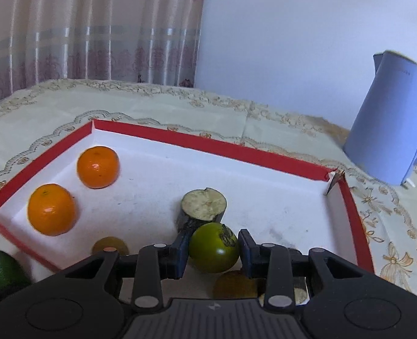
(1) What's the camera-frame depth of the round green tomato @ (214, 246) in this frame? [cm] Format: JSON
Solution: {"result_cm": 11.9}
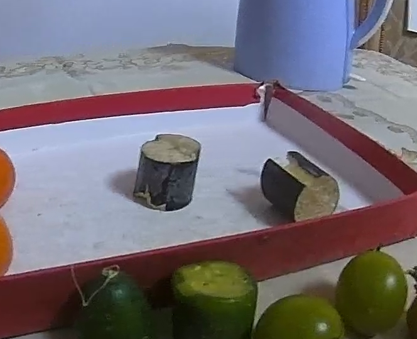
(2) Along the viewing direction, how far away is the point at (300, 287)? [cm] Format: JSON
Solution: {"result_cm": 21.9}
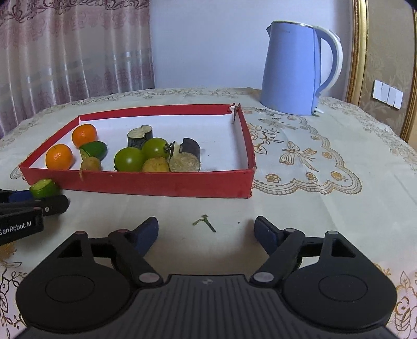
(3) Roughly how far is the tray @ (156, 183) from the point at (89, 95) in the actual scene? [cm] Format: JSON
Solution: {"result_cm": 103.2}
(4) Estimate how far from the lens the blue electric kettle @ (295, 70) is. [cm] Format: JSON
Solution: {"result_cm": 36.8}
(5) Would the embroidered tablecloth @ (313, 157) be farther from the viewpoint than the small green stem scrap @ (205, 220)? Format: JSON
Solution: {"result": true}
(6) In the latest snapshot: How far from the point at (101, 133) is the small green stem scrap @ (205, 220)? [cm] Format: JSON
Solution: {"result_cm": 27.1}
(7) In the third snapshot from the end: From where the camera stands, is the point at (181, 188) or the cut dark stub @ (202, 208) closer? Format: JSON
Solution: {"result": "cut dark stub @ (202, 208)"}
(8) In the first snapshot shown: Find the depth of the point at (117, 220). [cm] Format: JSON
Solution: {"result_cm": 18.4}
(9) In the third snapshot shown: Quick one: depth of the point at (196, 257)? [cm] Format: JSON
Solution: {"result_cm": 14.0}
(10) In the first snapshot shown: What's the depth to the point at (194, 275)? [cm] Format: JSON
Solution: {"result_cm": 15.2}
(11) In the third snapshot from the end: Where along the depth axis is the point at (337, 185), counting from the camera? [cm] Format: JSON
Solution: {"result_cm": 23.1}
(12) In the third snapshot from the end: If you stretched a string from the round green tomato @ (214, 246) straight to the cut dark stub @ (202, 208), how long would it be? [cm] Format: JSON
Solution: {"result_cm": 5.2}
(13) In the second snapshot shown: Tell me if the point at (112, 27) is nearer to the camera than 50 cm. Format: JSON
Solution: {"result": false}
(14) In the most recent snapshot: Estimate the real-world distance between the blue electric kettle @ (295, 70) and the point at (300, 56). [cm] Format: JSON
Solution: {"result_cm": 3.8}
